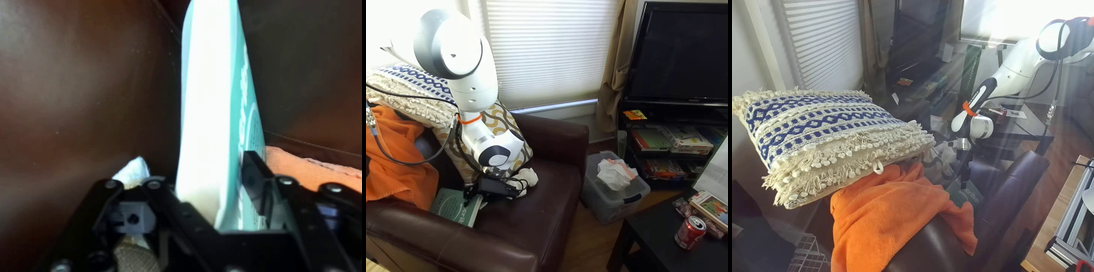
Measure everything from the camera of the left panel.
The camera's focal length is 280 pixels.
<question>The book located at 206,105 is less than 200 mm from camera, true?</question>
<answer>yes</answer>
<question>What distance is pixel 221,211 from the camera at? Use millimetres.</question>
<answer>127 mm</answer>
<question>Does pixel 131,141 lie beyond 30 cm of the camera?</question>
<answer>no</answer>
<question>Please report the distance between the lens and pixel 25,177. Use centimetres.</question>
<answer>14.2 cm</answer>
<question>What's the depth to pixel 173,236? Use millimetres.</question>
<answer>95 mm</answer>
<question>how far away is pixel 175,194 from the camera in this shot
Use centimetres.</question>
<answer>12.2 cm</answer>
